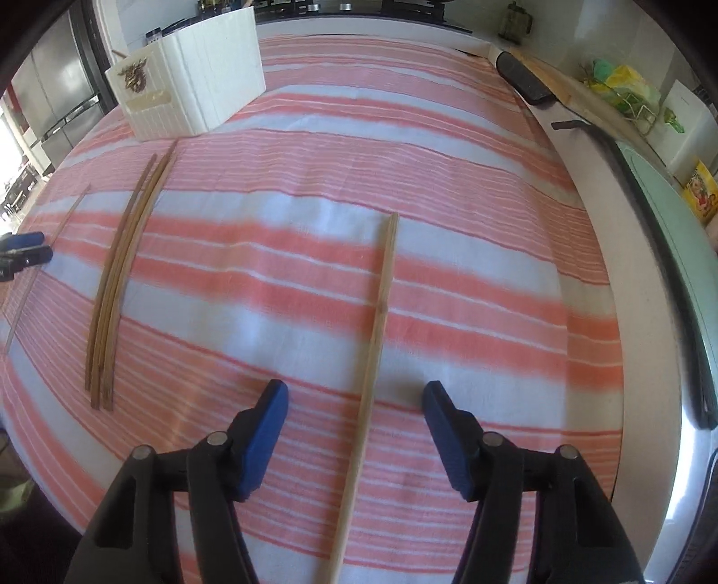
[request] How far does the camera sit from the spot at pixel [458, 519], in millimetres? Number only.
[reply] 95
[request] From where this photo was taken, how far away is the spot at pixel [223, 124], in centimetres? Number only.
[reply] 21.3
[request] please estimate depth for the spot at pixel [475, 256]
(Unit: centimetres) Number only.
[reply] 15.1
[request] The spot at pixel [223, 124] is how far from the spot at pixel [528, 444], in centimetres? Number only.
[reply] 35.6
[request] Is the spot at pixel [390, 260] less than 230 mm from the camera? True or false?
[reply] true
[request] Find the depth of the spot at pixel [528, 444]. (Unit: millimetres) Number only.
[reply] 107
